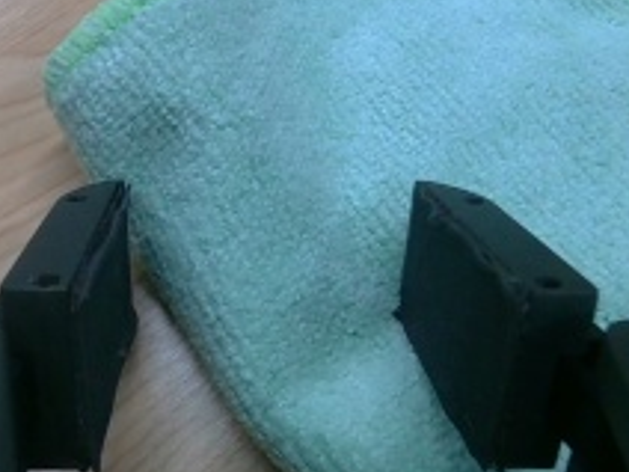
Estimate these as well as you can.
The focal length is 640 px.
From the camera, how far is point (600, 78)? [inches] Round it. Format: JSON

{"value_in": 5}

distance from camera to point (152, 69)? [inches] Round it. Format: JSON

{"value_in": 4}

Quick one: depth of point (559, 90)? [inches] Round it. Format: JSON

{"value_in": 5}

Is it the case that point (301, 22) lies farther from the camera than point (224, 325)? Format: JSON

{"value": true}

